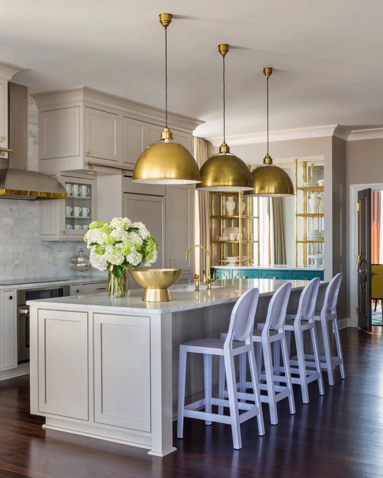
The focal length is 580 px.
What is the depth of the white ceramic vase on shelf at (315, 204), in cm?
843.0
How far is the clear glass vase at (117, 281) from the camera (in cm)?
417.6
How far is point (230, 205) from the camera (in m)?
8.91
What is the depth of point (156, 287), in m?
3.83
